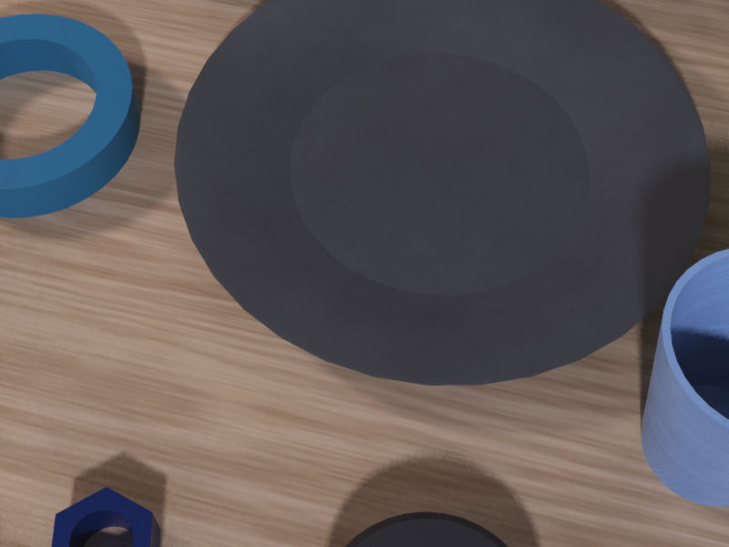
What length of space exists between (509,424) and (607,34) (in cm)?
22.0

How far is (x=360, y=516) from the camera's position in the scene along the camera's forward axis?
18.45 inches

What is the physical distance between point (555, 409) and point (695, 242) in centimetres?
10.1

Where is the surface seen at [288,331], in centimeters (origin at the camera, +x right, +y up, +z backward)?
(-3.3, -2.5, -49.0)

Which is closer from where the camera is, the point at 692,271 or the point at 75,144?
the point at 692,271

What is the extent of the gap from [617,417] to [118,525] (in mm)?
217

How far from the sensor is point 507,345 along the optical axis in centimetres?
49.2

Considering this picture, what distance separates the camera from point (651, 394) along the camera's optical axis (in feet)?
1.455

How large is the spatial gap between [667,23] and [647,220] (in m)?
0.142

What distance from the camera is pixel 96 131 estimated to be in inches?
21.34

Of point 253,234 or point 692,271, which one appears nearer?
point 692,271

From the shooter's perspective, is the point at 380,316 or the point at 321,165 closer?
the point at 380,316

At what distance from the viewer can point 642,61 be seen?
1.878 ft

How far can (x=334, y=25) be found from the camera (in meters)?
0.593

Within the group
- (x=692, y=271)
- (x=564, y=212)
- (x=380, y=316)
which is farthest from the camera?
(x=564, y=212)

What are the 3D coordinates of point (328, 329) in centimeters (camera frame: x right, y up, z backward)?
(-1.6, -2.5, -49.5)

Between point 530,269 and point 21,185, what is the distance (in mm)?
241

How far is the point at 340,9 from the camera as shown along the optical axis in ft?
1.955

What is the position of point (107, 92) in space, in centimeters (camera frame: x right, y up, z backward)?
(-12.7, 8.9, -55.5)

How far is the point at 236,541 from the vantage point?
1.519ft

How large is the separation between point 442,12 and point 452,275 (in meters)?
0.159

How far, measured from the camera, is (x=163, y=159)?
0.564m

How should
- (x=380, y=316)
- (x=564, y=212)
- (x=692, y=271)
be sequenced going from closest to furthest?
(x=692, y=271)
(x=380, y=316)
(x=564, y=212)
